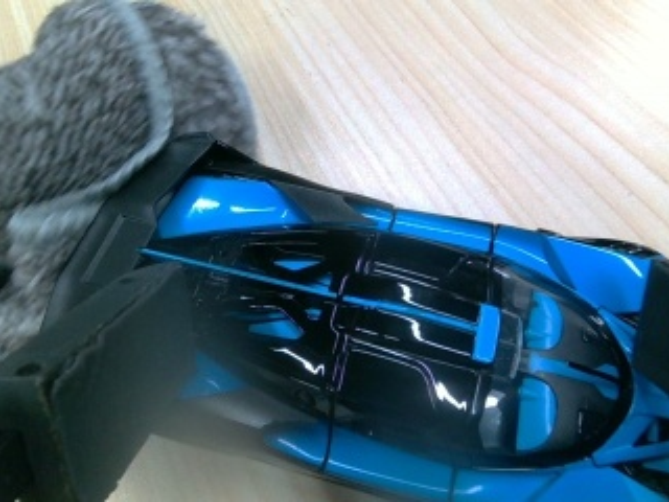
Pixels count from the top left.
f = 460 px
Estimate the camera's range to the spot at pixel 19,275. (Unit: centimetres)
That's 10.9 cm.
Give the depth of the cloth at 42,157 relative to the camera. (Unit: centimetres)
It's roughly 10.5 cm from the lens.
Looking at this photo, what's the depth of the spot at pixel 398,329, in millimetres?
That's 87 mm.
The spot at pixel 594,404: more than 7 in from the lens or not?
no
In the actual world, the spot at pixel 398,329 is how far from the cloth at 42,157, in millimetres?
I get 87 mm.
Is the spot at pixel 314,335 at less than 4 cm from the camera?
no
